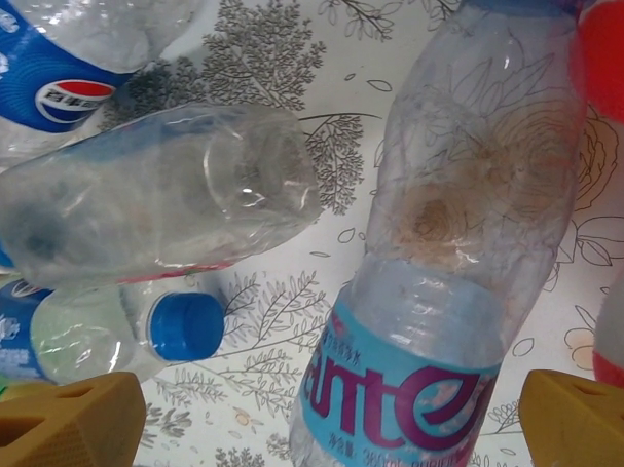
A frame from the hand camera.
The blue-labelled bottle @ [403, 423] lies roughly 17 mm from the fingertips.
